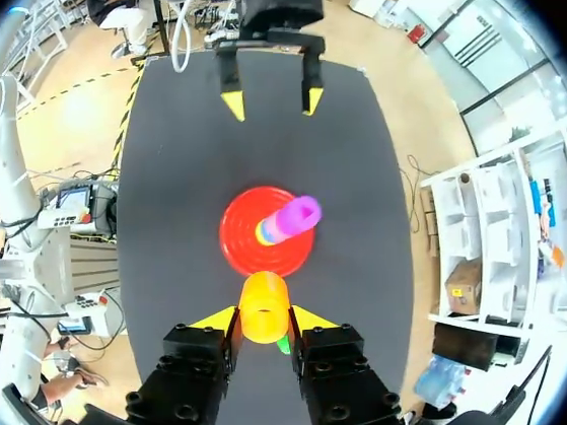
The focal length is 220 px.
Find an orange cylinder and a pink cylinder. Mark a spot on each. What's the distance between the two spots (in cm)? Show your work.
Orange cylinder: at (263, 298), depth ≈ 10.0 cm
Pink cylinder: at (299, 215), depth ≈ 20.1 cm
Gap across the image ≈ 5.6 cm
Depth gap = 20.1 - 10.0 = 10.1 cm
Total distance = √(gap across the image² + depth gap²) = √(5.6² + 10.1²) = 11.5 cm
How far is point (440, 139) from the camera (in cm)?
163.0
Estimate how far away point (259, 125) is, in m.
0.42
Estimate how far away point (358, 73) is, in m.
0.51
